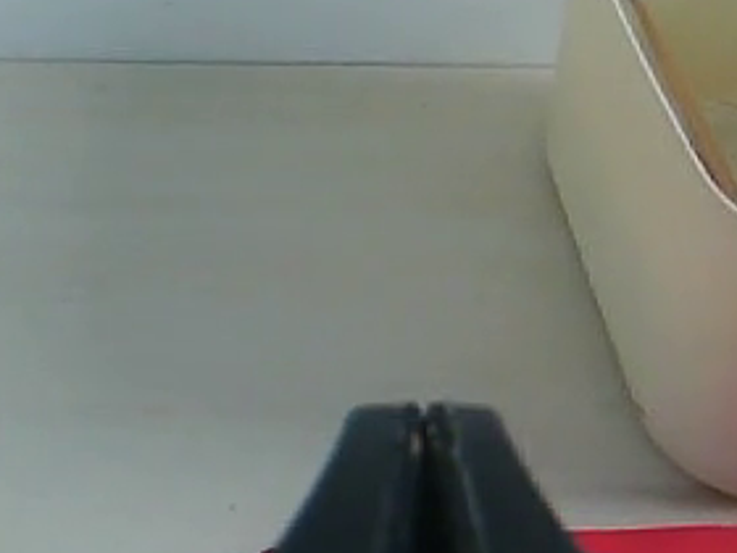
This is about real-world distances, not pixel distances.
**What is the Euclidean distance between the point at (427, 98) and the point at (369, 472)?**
I'd say 553 millimeters.

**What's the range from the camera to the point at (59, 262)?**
I'd say 560 millimeters.

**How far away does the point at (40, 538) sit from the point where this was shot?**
Roughly 473 millimeters.

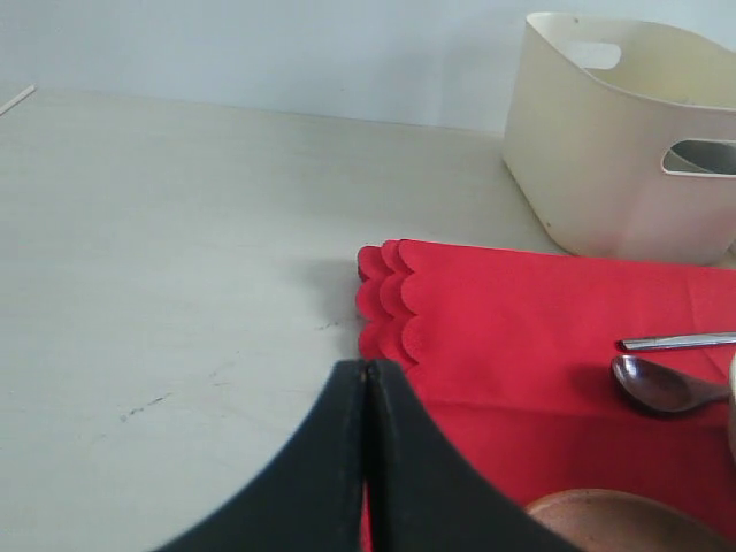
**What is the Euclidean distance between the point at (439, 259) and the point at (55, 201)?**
I'd say 323 millimeters.

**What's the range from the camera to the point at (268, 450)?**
I'd say 303 millimeters.

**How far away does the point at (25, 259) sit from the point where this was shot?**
Roughly 412 millimeters.

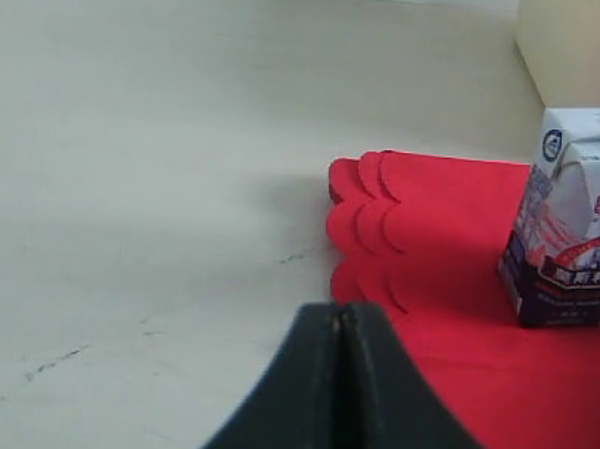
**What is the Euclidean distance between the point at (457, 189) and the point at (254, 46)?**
I'd say 236 millimeters.

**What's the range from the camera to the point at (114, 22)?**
I'd say 593 millimeters.

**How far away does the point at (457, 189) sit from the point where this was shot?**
Roughly 426 millimeters.

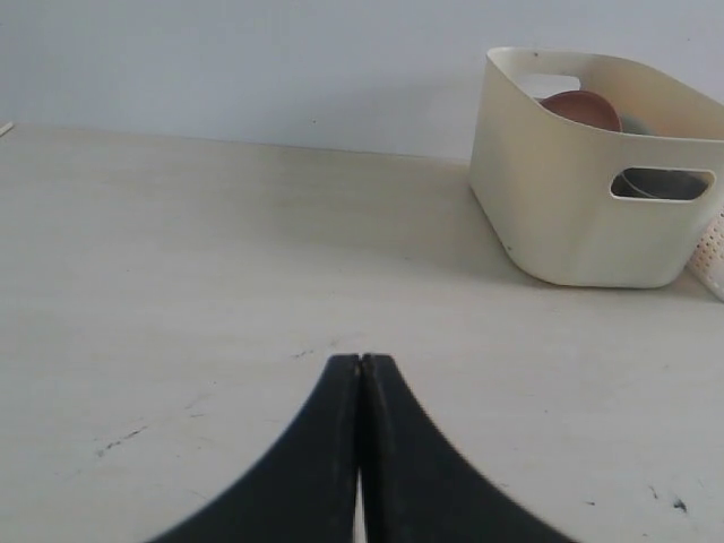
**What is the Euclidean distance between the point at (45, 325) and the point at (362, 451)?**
I'd say 354 millimeters.

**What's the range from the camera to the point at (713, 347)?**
I'd say 426 millimeters.

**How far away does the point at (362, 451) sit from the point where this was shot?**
Roughly 101 millimeters.

